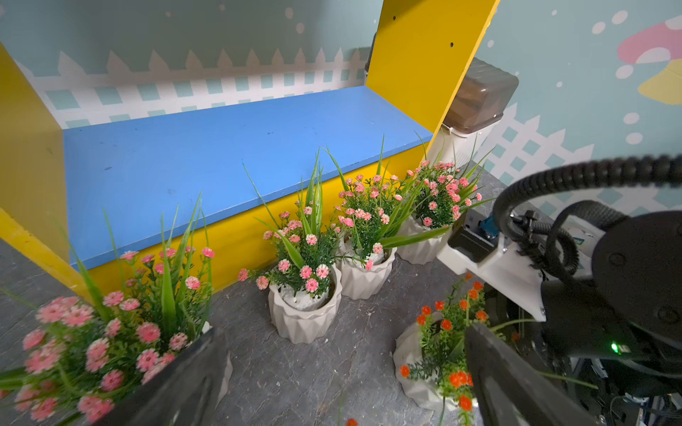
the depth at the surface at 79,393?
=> The surface at 79,393 sits about 13.3 centimeters away.
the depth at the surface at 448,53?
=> Looks like 37.4 centimeters.
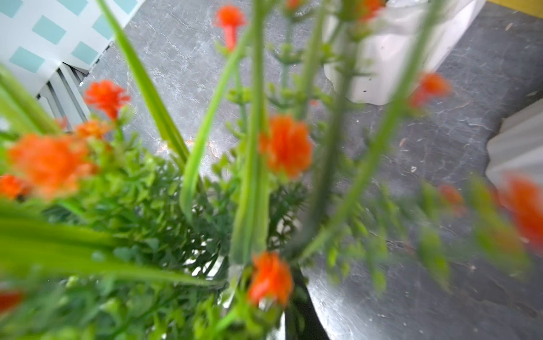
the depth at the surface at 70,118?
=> The surface at 70,118 sits about 30.3 centimeters away.
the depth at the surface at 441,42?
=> Looks like 10.8 centimeters.
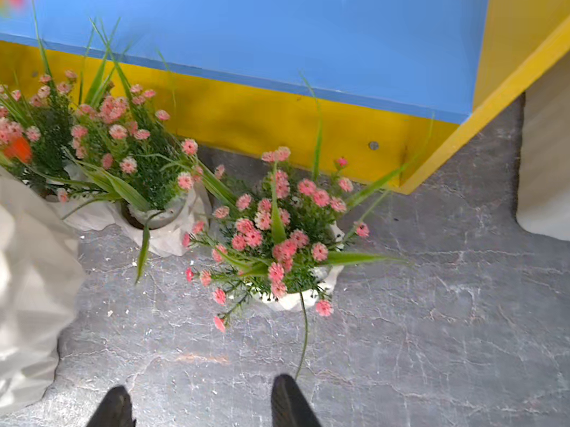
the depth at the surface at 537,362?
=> The surface at 537,362 sits about 37.0 centimeters away.
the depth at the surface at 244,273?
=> Looks like 21.5 centimeters.
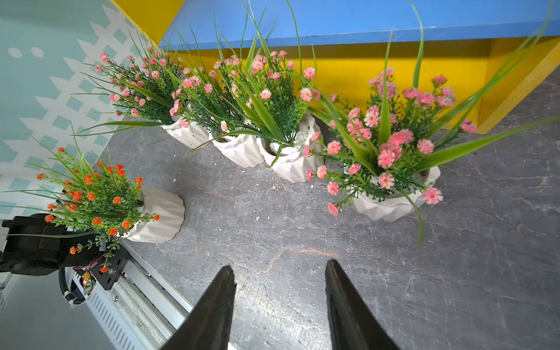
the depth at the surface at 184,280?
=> The surface at 184,280 sits about 33.8 centimeters away.
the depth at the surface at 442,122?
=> Looks like 15.5 centimeters.
